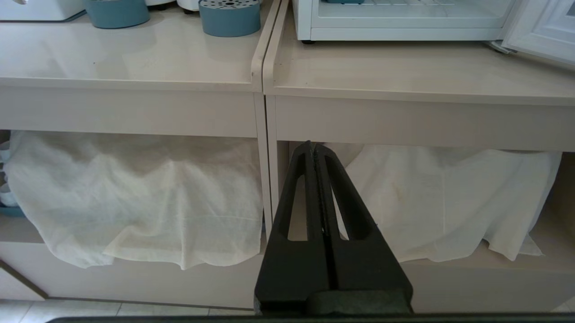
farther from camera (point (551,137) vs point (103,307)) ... point (103,307)
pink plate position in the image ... not visible
